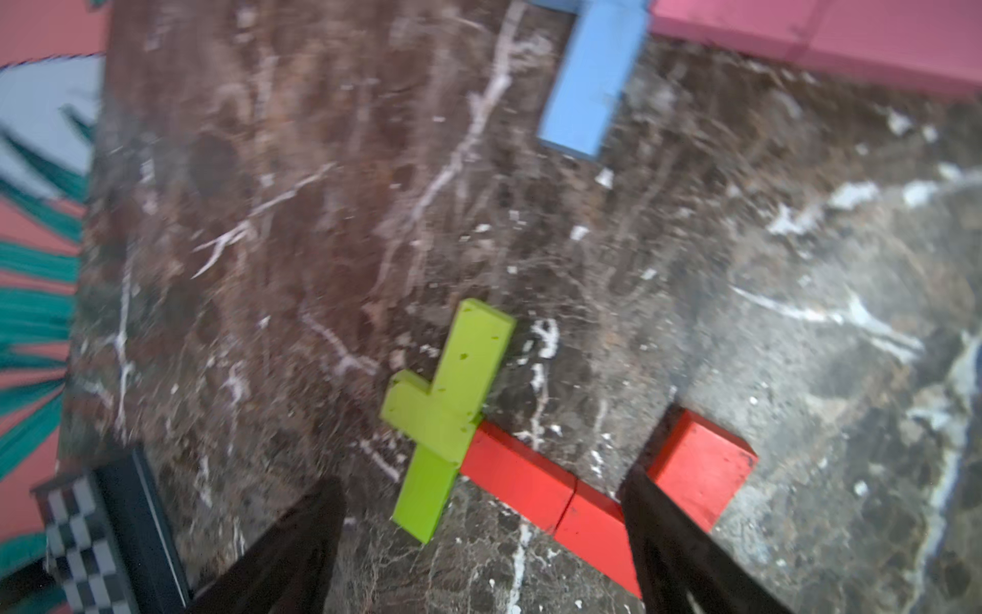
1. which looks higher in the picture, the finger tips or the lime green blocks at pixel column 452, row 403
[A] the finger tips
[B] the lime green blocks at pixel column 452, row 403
B
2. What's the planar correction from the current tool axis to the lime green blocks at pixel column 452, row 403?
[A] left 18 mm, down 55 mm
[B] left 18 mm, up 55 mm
A
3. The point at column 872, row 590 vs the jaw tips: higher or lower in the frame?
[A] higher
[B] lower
B
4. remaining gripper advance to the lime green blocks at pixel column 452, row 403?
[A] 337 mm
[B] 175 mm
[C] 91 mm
C
